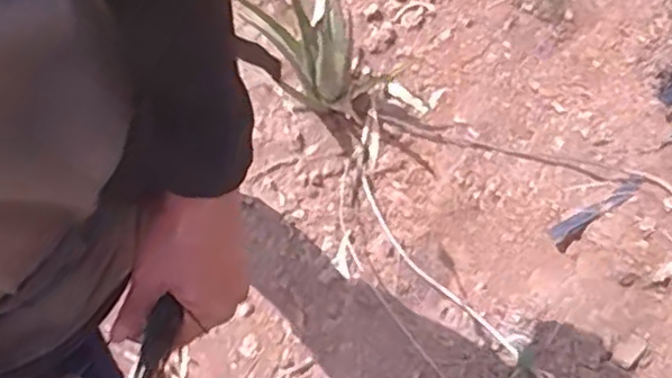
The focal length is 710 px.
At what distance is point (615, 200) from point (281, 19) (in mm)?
781

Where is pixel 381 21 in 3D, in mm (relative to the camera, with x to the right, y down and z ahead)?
(100, -356, 1525)

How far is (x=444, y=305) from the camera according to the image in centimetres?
121.0

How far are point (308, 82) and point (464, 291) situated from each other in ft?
1.742

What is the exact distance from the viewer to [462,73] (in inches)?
55.81

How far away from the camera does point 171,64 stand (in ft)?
1.523

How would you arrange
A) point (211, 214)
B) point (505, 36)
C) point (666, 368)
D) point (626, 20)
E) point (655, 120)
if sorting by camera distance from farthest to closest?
1. point (505, 36)
2. point (626, 20)
3. point (655, 120)
4. point (666, 368)
5. point (211, 214)

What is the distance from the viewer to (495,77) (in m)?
1.378

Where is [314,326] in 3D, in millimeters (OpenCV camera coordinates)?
(-38, 254, 1307)

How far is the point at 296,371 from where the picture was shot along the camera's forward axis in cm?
127.3

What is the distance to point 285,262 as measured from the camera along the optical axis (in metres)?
1.355

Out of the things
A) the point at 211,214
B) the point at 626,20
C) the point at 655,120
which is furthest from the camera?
the point at 626,20

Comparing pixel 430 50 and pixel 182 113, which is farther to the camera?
pixel 430 50

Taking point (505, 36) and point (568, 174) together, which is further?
point (505, 36)

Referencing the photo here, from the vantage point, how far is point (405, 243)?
50.63 inches

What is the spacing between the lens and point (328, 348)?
1.276 m

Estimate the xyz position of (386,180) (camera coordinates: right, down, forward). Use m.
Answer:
(0.099, -0.016, 1.375)

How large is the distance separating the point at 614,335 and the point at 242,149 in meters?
0.688

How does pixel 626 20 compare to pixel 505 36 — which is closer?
pixel 626 20

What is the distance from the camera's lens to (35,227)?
1.211 feet

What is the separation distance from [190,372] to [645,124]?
3.009 feet

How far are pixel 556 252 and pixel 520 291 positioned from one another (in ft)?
0.306

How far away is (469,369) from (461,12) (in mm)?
752
